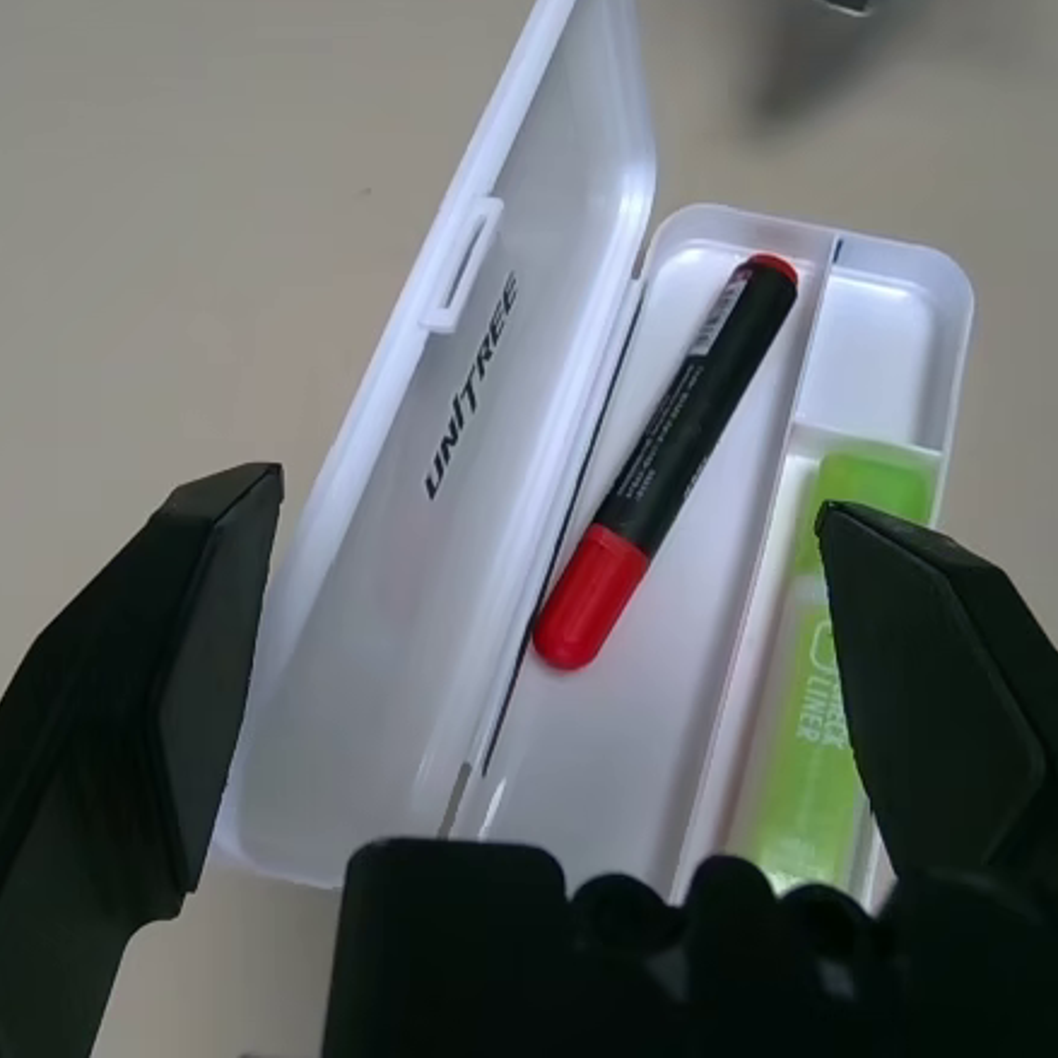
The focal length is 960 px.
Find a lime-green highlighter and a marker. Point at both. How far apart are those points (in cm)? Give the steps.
Lime-green highlighter: at (801, 818), depth ≈ 19.9 cm
Marker: at (613, 557), depth ≈ 22.6 cm
Gap across the image ≈ 6.4 cm
Depth gap = 22.6 − 19.9 = 2.7 cm
Distance = √(gap across the image² + depth gap²) = √(6.4² + 2.7²) = 6.9 cm
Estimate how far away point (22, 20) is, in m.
0.361
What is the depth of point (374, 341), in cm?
28.0
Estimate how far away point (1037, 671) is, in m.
0.088
